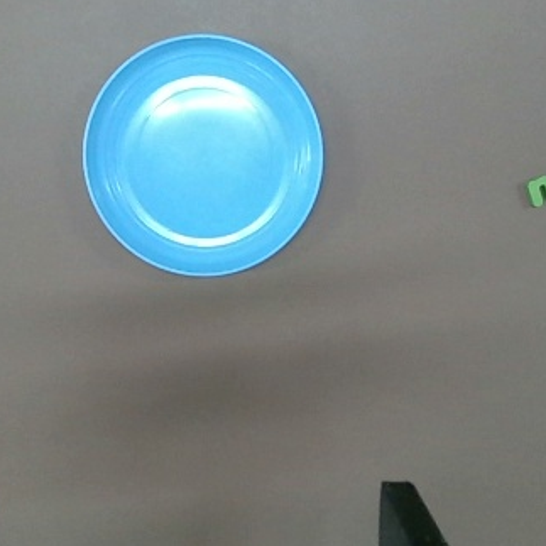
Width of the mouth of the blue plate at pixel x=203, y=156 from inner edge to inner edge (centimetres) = 18.5
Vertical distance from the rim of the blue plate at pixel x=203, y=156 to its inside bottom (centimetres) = 1.5
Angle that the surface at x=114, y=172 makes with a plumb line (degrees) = 69
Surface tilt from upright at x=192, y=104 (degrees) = 89
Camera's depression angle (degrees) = 78
